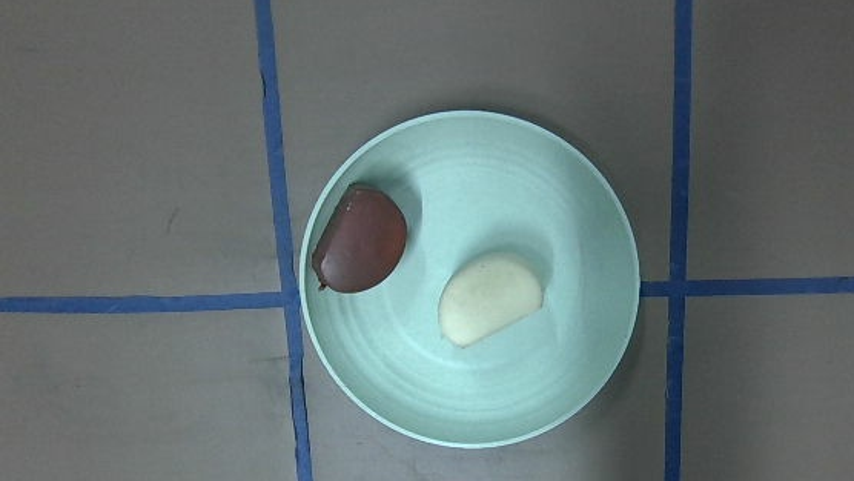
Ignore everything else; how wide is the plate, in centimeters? roughly 19.7 cm
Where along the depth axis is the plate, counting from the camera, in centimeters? Maybe 42.4 cm.
